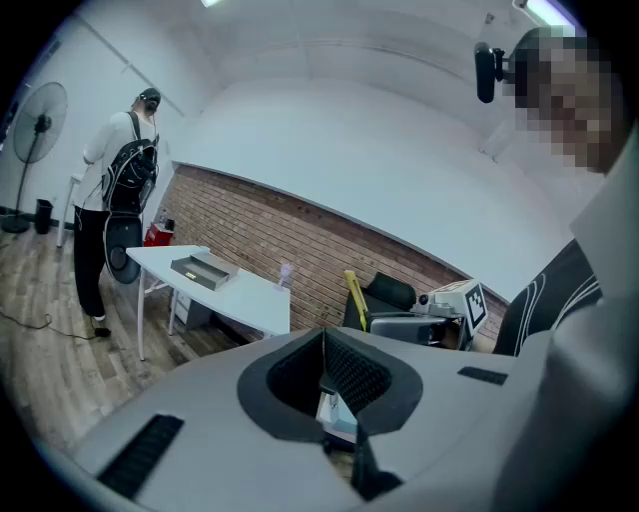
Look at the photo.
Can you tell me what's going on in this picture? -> A fisheye view from a gripper shows a room with wooden flooring and a partly brick wall, where one person stands near a desk and another, with a pixelated face, is close to the camera on the right.
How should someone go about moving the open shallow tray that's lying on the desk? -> Hold it by opposite sides and keep it level so nothing inside slides out.
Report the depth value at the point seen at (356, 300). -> approx. 181 mm
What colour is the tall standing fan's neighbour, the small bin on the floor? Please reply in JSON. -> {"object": "bin", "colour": "black"}
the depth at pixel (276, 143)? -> approx. 1149 mm
